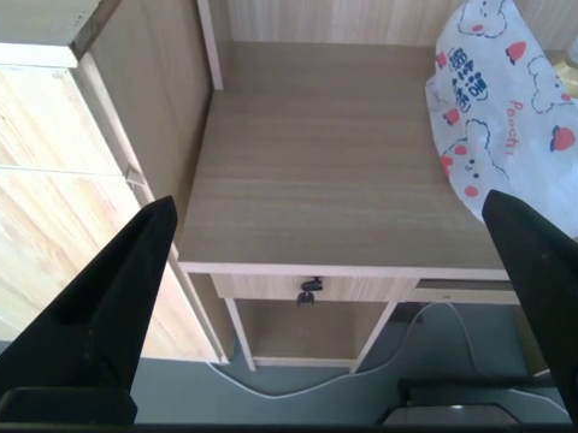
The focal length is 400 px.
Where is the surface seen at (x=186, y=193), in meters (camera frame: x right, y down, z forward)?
(-0.147, -0.033, 0.570)

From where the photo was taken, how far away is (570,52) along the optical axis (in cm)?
46.8

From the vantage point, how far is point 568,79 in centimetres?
47.6

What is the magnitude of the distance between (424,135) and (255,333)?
2.163 feet

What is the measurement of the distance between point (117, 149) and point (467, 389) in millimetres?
1066

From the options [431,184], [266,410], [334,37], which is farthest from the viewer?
[266,410]

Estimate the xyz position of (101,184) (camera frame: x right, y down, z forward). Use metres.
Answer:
(-0.197, -0.033, 0.420)

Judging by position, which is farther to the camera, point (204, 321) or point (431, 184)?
point (204, 321)

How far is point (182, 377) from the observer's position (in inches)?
41.90

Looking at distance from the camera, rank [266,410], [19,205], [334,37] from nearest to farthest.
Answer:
1. [19,205]
2. [334,37]
3. [266,410]

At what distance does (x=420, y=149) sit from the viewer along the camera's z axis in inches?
23.23

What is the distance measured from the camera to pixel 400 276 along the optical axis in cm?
48.4

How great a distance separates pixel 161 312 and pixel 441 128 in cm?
57.5

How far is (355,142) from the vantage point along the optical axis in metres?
0.595

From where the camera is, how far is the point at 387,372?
107.4 centimetres

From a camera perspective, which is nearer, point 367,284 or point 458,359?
point 367,284

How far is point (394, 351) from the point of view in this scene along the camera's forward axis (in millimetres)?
1105

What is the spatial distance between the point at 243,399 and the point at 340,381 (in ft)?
0.849

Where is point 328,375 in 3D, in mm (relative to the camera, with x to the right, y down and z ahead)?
(106, 432, 1067)

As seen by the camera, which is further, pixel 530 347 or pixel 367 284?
pixel 530 347

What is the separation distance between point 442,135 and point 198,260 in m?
0.377

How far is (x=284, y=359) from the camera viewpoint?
1013 millimetres

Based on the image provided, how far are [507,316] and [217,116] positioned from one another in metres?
1.040
